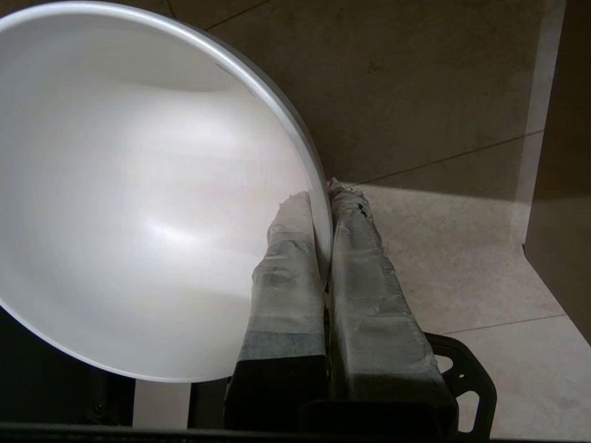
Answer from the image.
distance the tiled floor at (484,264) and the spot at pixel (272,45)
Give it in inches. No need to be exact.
21 inches
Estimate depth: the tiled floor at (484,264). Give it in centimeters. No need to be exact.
71 centimeters
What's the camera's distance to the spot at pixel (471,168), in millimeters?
661 millimeters
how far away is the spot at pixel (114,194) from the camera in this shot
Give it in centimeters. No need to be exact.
16 centimeters
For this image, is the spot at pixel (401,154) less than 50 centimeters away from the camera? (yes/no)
No
